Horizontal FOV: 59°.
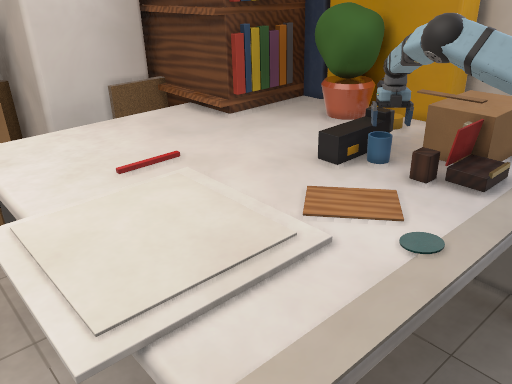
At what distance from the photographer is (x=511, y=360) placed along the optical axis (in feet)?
5.685

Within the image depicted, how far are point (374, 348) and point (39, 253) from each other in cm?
74.3

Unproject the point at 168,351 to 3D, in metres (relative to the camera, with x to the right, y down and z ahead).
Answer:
(-0.150, 0.273, 0.768)

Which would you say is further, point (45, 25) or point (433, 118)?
point (45, 25)

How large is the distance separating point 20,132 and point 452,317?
2494 millimetres

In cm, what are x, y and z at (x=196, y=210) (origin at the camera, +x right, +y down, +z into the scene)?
(-15.7, 4.9, 118.4)

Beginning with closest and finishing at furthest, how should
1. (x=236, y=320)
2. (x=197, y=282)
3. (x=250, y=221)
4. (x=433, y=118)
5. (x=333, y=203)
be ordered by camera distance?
1. (x=236, y=320)
2. (x=197, y=282)
3. (x=250, y=221)
4. (x=333, y=203)
5. (x=433, y=118)

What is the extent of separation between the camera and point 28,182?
4.748 feet

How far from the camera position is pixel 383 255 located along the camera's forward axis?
101.7 cm

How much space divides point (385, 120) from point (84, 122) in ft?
4.930

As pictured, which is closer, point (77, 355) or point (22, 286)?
point (77, 355)

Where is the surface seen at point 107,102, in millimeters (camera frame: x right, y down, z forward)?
(-773, -466, 2341)

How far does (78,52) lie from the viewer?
2169 millimetres

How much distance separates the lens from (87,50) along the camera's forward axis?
219.4 cm

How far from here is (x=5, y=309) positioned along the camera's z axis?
208.3 cm

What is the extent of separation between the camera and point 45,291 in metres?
0.899

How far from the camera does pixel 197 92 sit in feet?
7.416

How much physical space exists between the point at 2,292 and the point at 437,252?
2064mm

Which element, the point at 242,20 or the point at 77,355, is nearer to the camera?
the point at 77,355

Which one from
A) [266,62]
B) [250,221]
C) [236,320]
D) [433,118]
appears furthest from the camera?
[266,62]

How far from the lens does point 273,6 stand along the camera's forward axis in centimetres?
211.0

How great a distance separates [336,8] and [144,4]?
112.9 cm

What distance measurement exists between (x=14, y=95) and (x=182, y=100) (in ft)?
3.109
